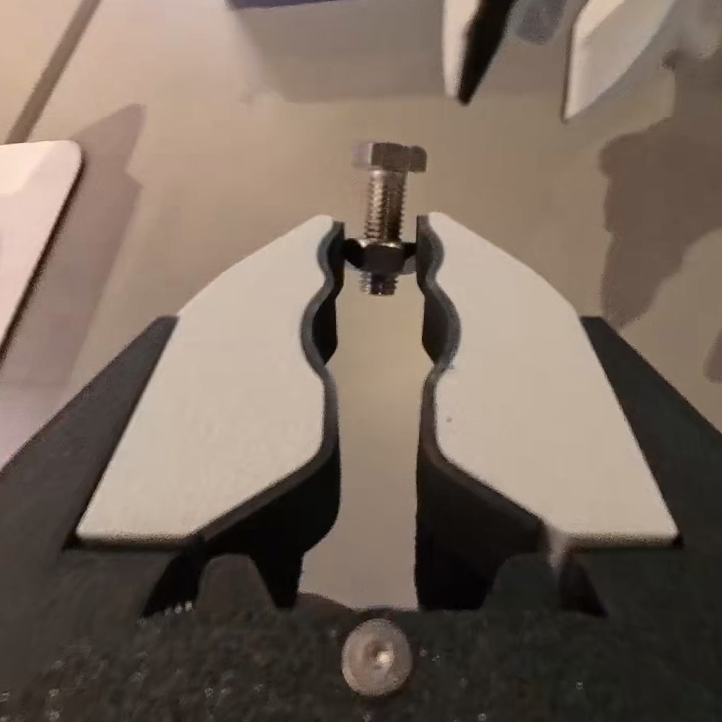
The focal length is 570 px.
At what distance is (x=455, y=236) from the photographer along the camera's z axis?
0.367 ft

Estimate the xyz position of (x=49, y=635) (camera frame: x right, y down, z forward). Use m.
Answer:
(-0.029, 0.025, 0.061)

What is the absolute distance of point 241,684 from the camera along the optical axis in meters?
0.05

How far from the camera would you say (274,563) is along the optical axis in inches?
3.06

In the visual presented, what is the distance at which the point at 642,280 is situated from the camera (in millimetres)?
237

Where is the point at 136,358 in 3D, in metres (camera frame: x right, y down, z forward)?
(-0.034, -0.002, 0.089)

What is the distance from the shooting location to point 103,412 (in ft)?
0.27

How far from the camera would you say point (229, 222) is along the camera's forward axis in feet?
1.09

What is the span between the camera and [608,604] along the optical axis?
6.1 centimetres

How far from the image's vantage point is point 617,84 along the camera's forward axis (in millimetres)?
129

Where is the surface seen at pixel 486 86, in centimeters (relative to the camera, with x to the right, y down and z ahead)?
(7.1, -15.5, 29.2)

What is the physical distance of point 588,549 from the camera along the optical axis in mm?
65
